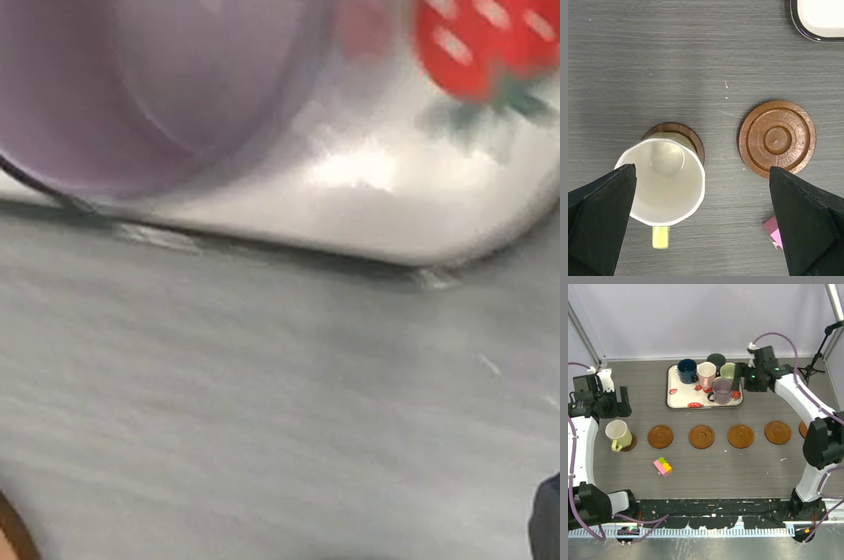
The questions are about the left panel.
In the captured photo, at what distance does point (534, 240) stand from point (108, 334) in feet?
0.424

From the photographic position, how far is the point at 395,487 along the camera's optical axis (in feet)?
0.981

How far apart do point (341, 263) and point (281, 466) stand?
65 mm

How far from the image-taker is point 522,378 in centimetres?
28.5

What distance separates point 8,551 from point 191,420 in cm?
7.5

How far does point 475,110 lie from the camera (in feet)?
0.912

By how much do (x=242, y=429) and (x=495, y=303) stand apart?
8.3 centimetres

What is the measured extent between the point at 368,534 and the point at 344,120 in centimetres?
11.8

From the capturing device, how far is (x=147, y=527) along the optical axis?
324mm

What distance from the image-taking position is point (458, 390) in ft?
0.954

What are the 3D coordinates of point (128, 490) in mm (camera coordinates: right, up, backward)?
(-48, -66, -325)

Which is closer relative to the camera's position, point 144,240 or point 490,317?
point 490,317

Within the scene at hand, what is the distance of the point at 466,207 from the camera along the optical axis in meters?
0.280

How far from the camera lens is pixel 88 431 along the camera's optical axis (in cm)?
32.7

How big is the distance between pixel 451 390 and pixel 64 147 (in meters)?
0.128

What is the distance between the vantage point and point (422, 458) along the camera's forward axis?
29.6 cm

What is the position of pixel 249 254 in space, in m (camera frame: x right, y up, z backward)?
(-0.009, 0.007, -0.300)

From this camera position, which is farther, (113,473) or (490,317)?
(113,473)

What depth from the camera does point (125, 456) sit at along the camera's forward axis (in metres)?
0.324

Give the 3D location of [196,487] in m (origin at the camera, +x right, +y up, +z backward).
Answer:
(-0.026, -0.064, -0.318)
